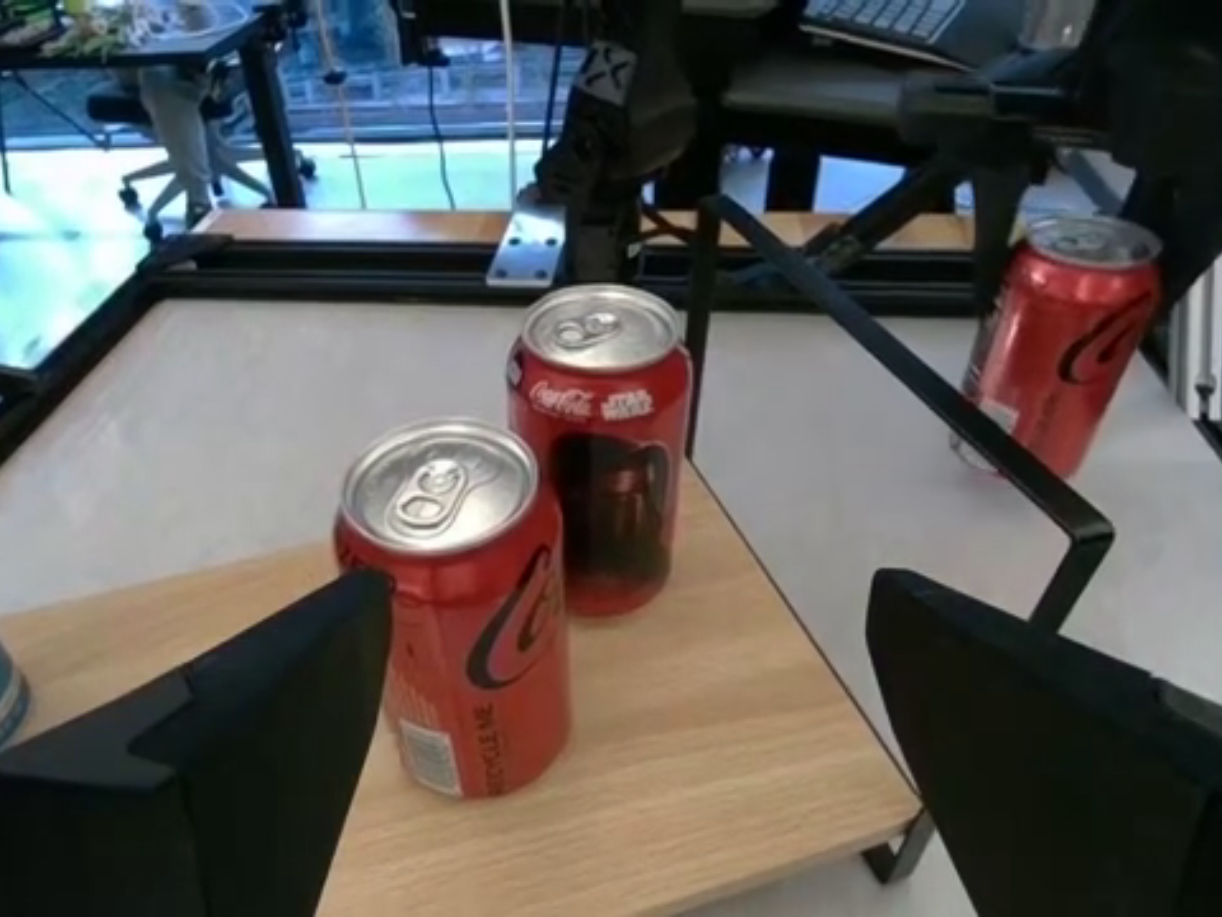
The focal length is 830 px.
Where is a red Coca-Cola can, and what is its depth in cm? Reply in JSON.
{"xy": [1062, 332], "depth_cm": 36.7}
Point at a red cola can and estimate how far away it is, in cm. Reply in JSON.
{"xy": [451, 518], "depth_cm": 21.0}
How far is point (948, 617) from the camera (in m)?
0.09
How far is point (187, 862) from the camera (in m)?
0.06
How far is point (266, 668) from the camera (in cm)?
7.5
